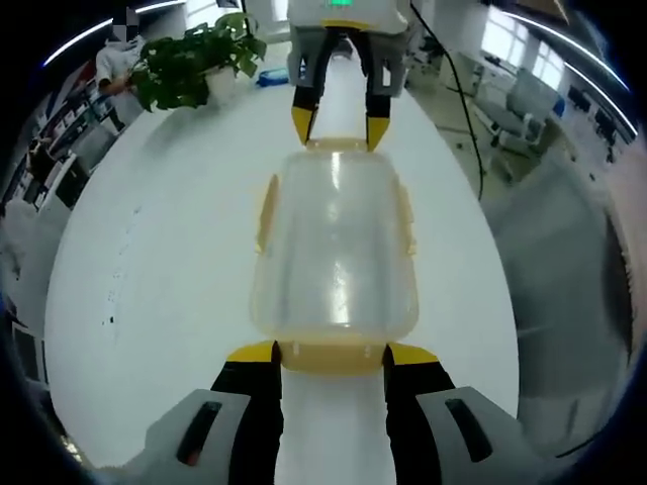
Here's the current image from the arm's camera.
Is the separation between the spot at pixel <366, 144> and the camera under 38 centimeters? yes
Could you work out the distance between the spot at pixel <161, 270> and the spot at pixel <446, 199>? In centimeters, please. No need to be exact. Measured in 3D, the distance from the spot at pixel <161, 270> to the spot at pixel <446, 199> is 42 centimeters.
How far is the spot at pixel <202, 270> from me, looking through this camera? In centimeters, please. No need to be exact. The z-distance from the camera to the spot at pixel <202, 270> is 23 centimeters.
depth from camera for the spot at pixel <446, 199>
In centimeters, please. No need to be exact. The distance between the lens and the spot at pixel <446, 199> is 28 centimeters.
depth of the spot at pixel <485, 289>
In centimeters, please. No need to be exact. The spot at pixel <485, 289> has a depth from the camera of 21 centimeters.
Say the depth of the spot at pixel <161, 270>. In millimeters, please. Relative to the camera, the spot at pixel <161, 270> sits at a depth of 229 millimeters.
